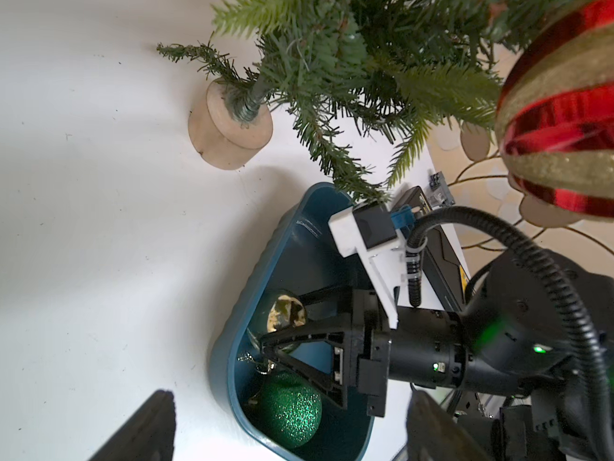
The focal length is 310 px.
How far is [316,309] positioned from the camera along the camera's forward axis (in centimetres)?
30.6

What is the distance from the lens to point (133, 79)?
0.972ft

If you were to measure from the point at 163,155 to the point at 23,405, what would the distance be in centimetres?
20.7

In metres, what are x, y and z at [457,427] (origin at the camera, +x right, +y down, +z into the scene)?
(0.037, 0.046, 0.079)

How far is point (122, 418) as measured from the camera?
0.223m

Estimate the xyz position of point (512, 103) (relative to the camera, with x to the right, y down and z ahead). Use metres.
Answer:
(0.074, -0.043, 0.117)

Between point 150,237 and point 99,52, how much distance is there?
6.74 inches

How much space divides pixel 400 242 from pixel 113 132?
0.863 feet

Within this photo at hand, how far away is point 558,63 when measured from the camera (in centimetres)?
10.4

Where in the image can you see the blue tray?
(233, 376)

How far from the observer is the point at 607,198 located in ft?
0.340

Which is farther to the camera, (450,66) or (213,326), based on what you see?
(213,326)

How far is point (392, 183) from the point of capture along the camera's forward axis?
240mm

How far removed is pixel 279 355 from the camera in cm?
26.3

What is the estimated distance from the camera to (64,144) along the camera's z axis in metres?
0.243

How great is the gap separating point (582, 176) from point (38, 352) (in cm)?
30.3

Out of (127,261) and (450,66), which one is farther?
(127,261)

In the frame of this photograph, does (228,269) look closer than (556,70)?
No
